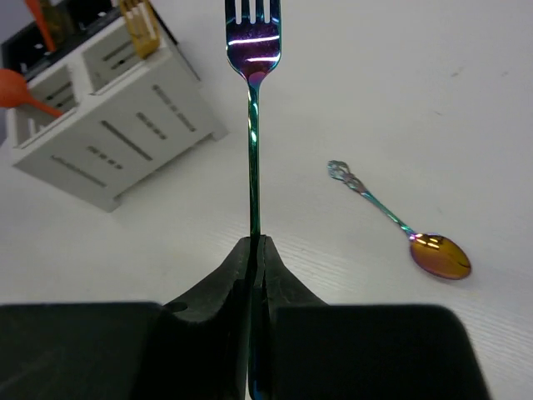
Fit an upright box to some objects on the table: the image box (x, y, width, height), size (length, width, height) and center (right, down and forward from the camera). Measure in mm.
- iridescent metal spoon: [328, 161, 143, 119]; [160, 31, 19]; [111, 13, 303] mm

